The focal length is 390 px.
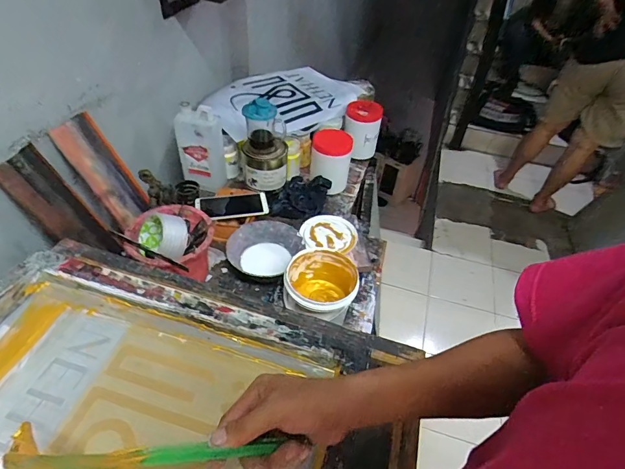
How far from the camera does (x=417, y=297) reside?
1.812 metres

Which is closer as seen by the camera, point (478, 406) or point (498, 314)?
point (478, 406)

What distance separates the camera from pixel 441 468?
62.8 cm

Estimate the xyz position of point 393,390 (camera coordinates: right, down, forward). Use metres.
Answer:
(0.076, 0.147, 0.366)

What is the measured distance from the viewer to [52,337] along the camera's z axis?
51.5cm

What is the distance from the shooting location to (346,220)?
0.908m

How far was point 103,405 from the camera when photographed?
0.461 metres

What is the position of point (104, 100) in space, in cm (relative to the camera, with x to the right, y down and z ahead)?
(-43.1, -27.8, 80.9)

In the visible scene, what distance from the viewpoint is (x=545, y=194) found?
6.766 feet

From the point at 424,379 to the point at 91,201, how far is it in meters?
0.714

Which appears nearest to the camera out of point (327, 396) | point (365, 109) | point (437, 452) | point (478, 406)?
point (327, 396)

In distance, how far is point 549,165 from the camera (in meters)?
2.340

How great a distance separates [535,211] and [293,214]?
1.789 m

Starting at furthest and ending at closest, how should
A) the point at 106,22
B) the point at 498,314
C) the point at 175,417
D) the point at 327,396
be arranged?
the point at 498,314 → the point at 106,22 → the point at 175,417 → the point at 327,396

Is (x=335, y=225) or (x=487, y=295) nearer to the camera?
(x=335, y=225)

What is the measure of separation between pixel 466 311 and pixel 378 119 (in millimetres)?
1103

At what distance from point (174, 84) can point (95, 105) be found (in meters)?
0.300

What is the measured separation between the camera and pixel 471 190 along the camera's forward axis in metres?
2.337

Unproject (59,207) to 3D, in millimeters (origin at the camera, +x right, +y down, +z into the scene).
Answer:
(-441, -47, 680)

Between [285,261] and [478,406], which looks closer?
[478,406]

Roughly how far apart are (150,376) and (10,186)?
397mm

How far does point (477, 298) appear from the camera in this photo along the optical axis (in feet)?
5.906

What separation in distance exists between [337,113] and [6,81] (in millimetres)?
744
